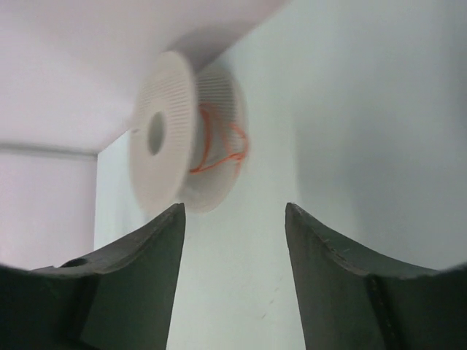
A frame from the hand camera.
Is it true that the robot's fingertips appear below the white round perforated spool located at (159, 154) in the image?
Yes.
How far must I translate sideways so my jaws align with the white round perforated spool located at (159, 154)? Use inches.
It comes to 3.6 in left.
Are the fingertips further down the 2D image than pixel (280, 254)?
No.
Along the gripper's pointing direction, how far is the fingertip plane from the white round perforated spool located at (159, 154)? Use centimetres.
Approx. 15.2 cm.
